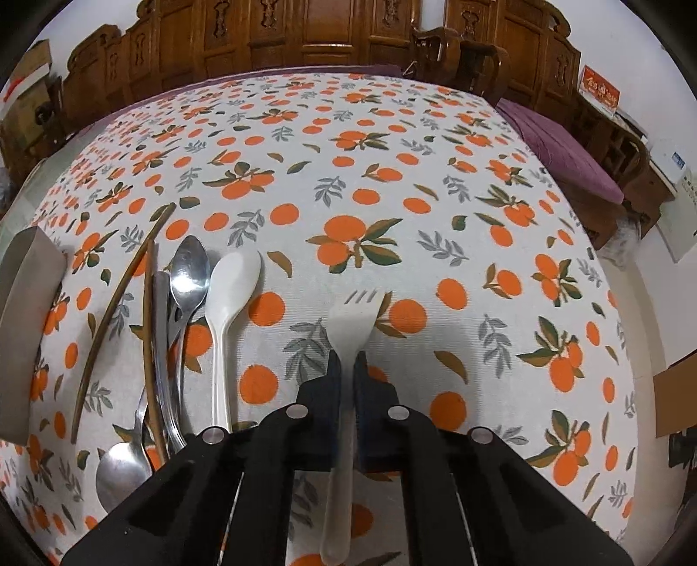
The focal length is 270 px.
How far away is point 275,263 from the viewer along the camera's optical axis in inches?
6.36

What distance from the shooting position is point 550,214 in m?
0.210

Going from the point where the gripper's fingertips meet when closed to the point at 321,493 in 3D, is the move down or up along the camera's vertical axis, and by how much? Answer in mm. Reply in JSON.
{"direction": "down", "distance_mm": 57}

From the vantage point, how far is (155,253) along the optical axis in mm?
163

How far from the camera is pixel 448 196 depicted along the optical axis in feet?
0.665

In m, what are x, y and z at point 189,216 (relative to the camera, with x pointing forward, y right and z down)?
(0.181, -0.126, -0.062)

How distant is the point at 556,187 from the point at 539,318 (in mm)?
216

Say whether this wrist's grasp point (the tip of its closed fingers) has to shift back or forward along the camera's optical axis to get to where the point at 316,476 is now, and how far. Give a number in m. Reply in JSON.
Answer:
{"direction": "back", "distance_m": 0.025}

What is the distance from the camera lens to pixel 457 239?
0.587ft

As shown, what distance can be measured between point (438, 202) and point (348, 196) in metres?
0.072

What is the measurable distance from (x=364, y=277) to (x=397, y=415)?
9.4 centimetres

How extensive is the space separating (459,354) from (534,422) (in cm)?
6.8

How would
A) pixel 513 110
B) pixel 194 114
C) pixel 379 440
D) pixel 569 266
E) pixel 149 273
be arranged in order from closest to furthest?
pixel 379 440 → pixel 149 273 → pixel 569 266 → pixel 194 114 → pixel 513 110

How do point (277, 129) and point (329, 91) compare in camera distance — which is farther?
point (329, 91)

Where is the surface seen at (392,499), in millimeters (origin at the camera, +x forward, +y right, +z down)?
(100, 22, 98)

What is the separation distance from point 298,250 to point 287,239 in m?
0.013

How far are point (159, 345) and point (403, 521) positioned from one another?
16.0cm

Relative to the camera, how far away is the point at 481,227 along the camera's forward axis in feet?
0.614

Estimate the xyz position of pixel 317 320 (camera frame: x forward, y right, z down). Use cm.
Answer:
(14.4, -1.6, 1.4)

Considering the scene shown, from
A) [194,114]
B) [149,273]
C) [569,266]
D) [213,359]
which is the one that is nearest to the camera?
[213,359]

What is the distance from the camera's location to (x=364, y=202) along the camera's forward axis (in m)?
0.191

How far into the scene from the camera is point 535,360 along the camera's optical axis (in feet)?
0.446

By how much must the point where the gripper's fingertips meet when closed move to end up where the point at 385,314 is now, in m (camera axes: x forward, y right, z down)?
(0.019, 0.020, -0.025)

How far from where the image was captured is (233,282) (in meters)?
0.136

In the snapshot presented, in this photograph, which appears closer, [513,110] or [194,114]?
[194,114]

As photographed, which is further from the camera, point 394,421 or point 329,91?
point 329,91

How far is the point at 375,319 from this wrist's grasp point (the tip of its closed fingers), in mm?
31
